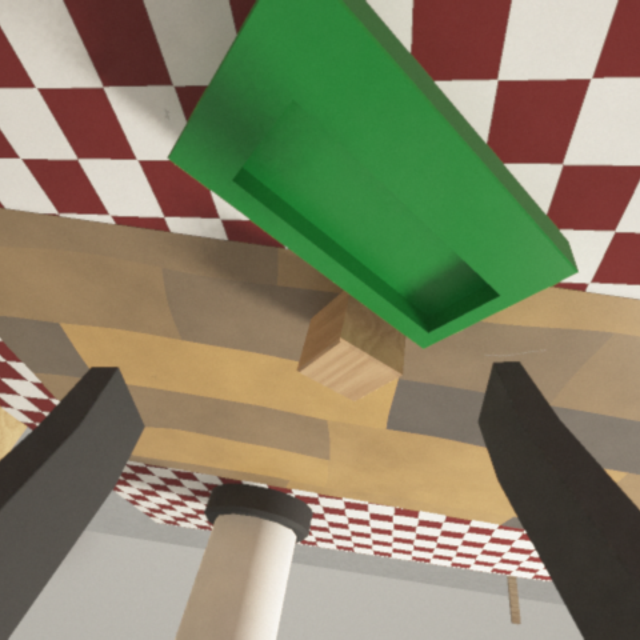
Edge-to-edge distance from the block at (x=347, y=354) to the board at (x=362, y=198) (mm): 4
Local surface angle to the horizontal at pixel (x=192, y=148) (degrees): 0
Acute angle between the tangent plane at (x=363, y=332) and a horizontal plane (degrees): 90
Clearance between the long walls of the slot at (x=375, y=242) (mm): 28
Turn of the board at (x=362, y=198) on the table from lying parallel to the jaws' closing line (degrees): 42
